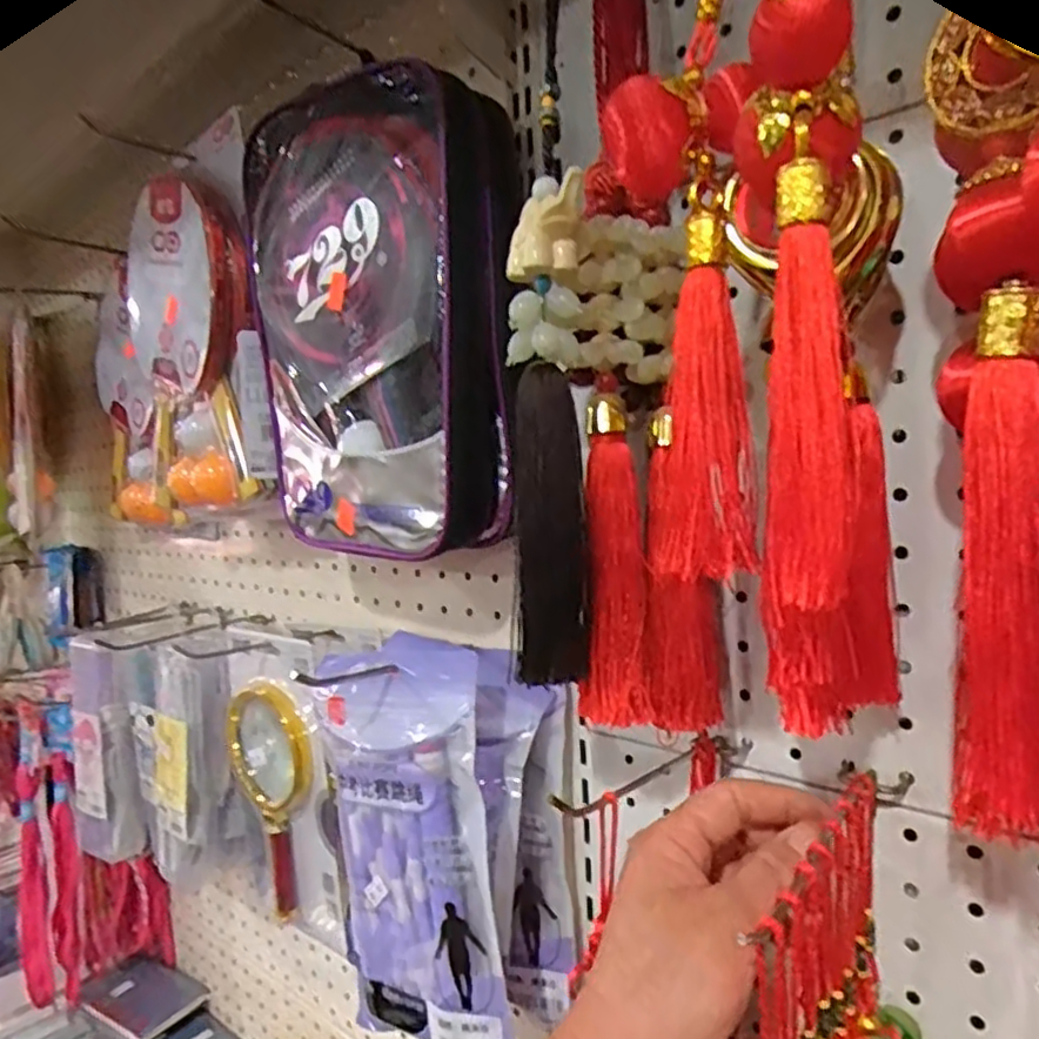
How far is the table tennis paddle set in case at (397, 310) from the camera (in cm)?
46.2
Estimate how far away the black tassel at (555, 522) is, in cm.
33.7
